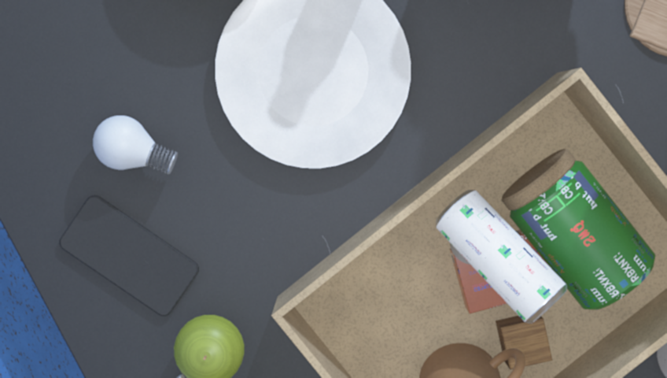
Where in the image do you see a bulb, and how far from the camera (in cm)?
(130, 146), 117.5 cm

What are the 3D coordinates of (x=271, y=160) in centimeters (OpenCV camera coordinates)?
(-6.6, -3.1, 122.7)

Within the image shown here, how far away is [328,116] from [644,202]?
0.35m

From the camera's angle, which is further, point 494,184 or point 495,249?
point 494,184

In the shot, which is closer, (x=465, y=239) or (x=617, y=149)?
(x=465, y=239)

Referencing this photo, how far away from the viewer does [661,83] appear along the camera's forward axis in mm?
1221

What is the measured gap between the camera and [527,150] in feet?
4.01

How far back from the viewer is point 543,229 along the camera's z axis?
3.663 ft

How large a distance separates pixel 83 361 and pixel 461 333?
1.333 ft

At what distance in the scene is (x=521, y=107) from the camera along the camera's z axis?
3.839 feet

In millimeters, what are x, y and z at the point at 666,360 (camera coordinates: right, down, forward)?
(345, 177, 1197)

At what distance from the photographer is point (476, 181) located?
122.5cm

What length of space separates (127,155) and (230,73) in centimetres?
13.7

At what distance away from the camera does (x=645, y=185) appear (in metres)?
1.19

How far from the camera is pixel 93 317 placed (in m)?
1.24

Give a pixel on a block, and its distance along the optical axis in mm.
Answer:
(525, 339), 1190 mm

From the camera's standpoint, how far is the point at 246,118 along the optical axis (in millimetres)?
1210

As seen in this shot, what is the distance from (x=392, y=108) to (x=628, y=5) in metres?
0.27
